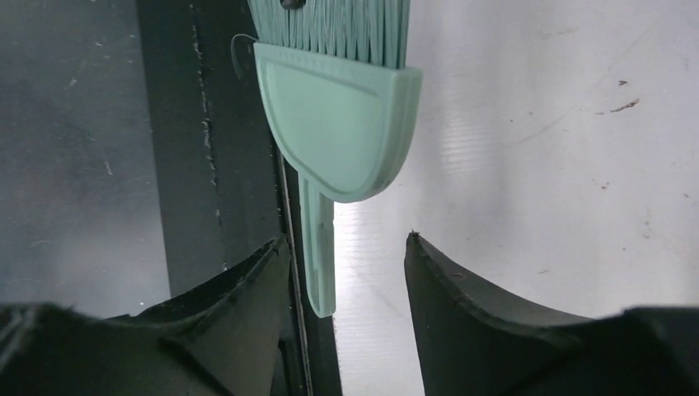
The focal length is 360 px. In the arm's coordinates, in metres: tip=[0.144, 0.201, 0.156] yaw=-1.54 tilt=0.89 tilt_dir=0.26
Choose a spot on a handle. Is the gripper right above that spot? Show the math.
Handle: at (316, 205)
Going straight down, the gripper lands at: (397, 219)
Offset right in the picture ≈ -0.014 m
Offset up in the picture ≈ 0.016 m
Picture right, in the arm's axes = (cos(yaw), sin(yaw)) = (cos(-1.54), sin(-1.54)) = (0.031, -1.000)
Picture up, in the arm's axes = (-sin(yaw), cos(yaw)) = (1.000, 0.031)
Move = offset right * picture right + offset up * picture up = -0.014 * (0.031, -1.000) + 0.016 * (1.000, 0.031) = (0.016, 0.014) m
Target = tip + move = (0.144, 0.201) + (0.016, 0.014) = (0.160, 0.215) m
Length of the move = sqrt(0.016^2 + 0.014^2) = 0.021 m
Lined up (within 0.02 m)? 0.021 >= 0.02, so no
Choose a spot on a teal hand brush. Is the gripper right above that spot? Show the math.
Teal hand brush: at (340, 86)
Going straight down, the gripper lands at: (397, 219)
Offset right in the picture ≈ 0.010 m, ignoring height (the point only appears left of the landing spot because of the viewpoint)
Offset up in the picture ≈ 0.054 m
Picture right, in the arm's axes = (cos(yaw), sin(yaw)) = (cos(-1.54), sin(-1.54)) = (0.031, -1.000)
Picture up, in the arm's axes = (-sin(yaw), cos(yaw)) = (1.000, 0.031)
Move = offset right * picture right + offset up * picture up = 0.010 * (0.031, -1.000) + 0.054 * (1.000, 0.031) = (0.054, -0.008) m
Target = tip + move = (0.144, 0.201) + (0.054, -0.008) = (0.198, 0.193) m
Length of the move = sqrt(0.054^2 + (-0.008)^2) = 0.055 m
Lined up (within 0.02 m)? 0.055 >= 0.02, so no
